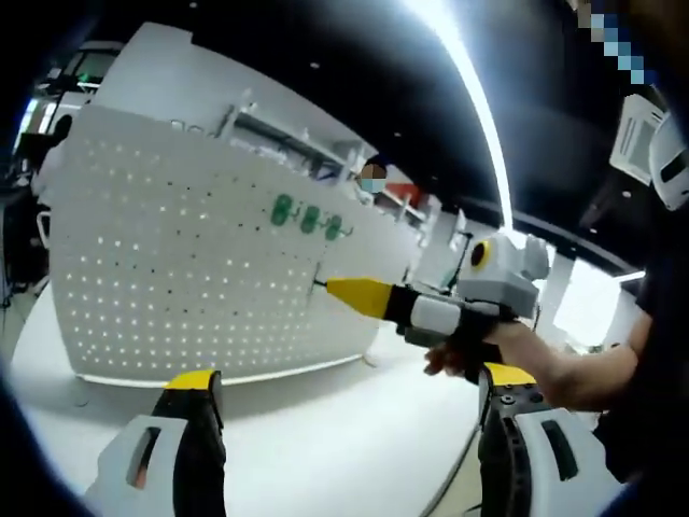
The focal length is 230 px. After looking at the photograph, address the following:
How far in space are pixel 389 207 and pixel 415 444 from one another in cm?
385.8

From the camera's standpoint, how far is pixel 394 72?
1784 millimetres

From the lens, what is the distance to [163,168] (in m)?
0.170

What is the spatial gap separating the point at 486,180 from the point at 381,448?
4.318m

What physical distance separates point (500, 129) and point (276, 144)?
276.8 cm

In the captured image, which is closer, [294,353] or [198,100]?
[294,353]

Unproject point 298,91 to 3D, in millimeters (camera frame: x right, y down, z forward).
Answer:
(-661, -2298, 2368)

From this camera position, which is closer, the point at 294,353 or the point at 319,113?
the point at 294,353

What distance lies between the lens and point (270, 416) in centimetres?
30.4

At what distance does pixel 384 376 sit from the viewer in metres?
0.554

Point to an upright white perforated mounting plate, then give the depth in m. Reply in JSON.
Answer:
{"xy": [182, 269], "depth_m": 0.228}

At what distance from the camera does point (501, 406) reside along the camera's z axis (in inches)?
2.38

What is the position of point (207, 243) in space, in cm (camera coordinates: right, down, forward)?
(-17.3, -2.4, 24.2)

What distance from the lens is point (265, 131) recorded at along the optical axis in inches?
83.64

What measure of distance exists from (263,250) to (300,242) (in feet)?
0.203

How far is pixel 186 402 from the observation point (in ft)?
0.197

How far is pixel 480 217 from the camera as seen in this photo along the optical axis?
496.9 centimetres

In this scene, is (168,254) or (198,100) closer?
(168,254)
